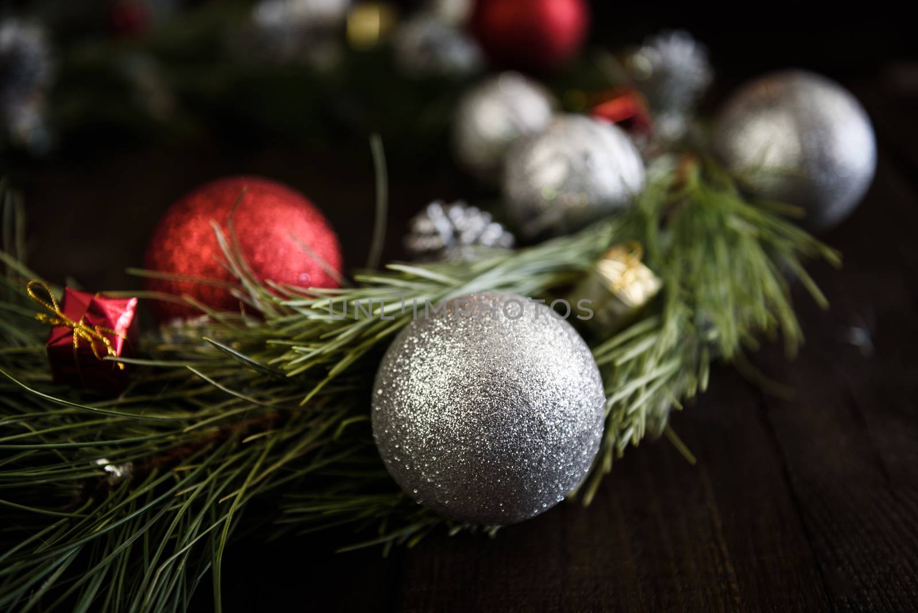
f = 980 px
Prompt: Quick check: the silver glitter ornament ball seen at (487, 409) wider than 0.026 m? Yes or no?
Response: Yes

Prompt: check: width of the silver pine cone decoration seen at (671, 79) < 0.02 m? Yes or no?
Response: No

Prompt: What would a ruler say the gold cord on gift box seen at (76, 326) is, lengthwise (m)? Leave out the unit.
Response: 0.032

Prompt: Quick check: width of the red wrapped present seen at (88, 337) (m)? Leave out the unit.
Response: 0.027

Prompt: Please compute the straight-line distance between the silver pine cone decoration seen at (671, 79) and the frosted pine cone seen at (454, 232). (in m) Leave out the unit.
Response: 0.148

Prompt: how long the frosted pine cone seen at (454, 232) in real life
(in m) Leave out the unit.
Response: 0.036

